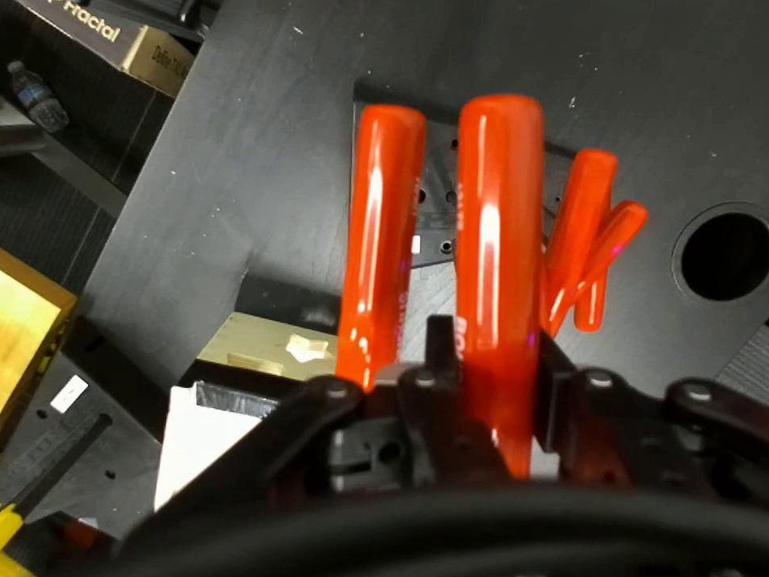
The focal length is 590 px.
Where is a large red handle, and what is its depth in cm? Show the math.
Location: (390, 137)
Edges: (348, 245), (410, 252)
Apparent span = √((410 - 348)² + (252 - 245)²) = 62 px
True span ≈ 1.9 cm
Depth = focal length · true span / apparent span = 590 · 1.9 / 62 = 18.1 cm
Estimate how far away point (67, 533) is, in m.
1.453
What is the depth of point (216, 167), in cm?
47.5
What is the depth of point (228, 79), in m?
0.456
